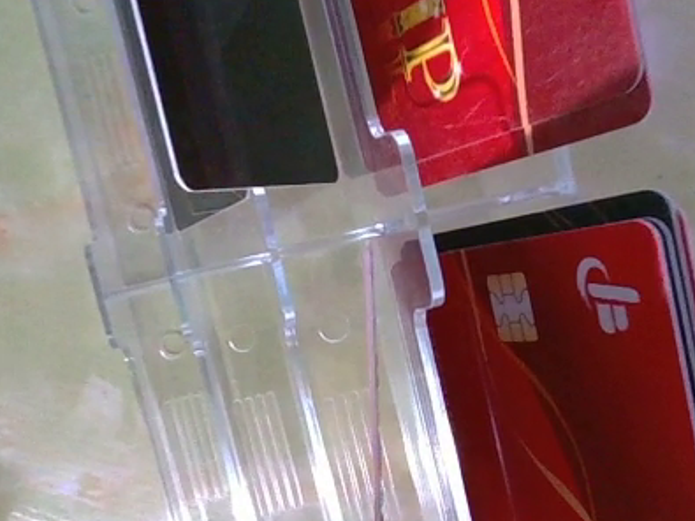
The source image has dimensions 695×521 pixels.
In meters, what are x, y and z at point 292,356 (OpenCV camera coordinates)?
(-0.016, 0.028, 0.197)

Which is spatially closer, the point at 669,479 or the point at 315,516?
the point at 669,479

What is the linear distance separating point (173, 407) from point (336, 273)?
62 mm

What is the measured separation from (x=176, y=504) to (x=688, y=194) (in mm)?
174

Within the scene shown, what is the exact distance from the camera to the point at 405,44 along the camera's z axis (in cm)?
11.4

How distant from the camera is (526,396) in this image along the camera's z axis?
0.347ft

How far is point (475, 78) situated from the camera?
0.343ft

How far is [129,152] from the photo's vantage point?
0.196 metres

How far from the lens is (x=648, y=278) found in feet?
0.273

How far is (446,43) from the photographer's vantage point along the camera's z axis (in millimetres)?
107

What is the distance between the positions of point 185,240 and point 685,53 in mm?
151

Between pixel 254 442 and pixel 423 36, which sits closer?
pixel 423 36

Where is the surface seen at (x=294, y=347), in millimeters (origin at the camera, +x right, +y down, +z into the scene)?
(-15, 25, 197)

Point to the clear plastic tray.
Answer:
(222,403)

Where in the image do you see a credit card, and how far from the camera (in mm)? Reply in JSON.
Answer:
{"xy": [556, 403], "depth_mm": 101}

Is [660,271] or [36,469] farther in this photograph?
[36,469]

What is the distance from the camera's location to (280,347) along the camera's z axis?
0.197 metres

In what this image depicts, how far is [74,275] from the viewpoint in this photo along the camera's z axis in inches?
7.83
